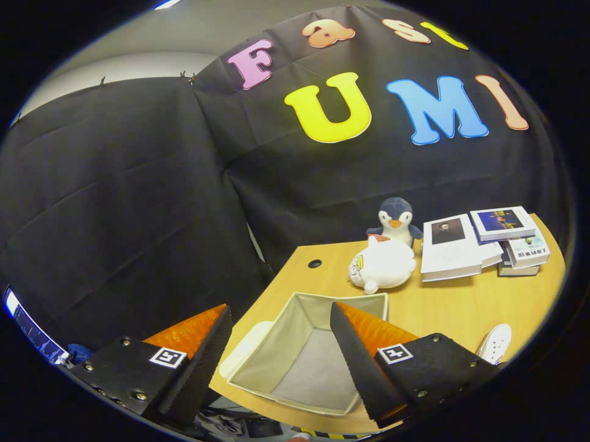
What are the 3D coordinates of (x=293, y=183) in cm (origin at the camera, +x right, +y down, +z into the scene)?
(-0.5, -19.0, 88.4)

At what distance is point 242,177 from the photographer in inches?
38.73

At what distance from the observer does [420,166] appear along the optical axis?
2.041 ft

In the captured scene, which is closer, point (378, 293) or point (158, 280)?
point (378, 293)

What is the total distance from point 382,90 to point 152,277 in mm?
1185

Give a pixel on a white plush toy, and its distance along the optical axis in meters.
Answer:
(381, 266), 0.455 meters

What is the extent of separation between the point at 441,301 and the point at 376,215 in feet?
1.64

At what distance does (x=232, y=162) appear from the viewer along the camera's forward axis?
96.6cm

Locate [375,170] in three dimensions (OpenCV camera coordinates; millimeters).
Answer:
(310, -224, 712)

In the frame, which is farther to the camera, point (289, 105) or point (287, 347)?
point (289, 105)

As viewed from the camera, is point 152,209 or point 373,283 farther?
point 152,209

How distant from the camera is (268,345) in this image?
0.27 metres

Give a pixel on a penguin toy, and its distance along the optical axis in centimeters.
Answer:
(396, 221), 51.5 centimeters

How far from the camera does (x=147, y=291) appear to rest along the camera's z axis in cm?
56.9

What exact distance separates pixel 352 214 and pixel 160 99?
113.6 cm

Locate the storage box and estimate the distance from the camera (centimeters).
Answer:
[304,362], 32.3 centimeters

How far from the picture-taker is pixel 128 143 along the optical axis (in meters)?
0.55

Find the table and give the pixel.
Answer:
(452,306)

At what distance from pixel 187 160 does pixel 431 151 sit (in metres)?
1.01

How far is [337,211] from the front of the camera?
851mm

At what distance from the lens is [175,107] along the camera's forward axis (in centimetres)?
72.7
